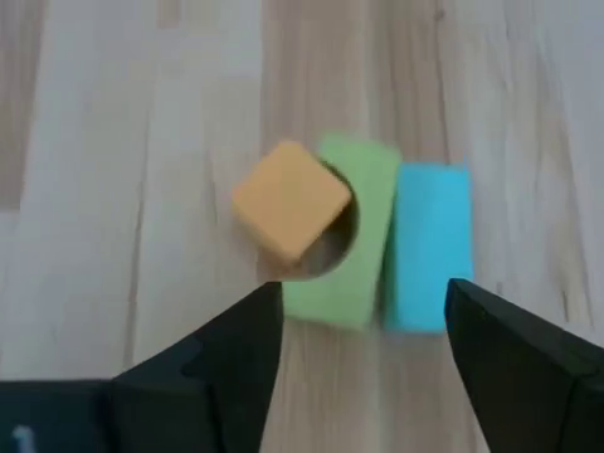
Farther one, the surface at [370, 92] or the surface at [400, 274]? The farther one is the surface at [370, 92].
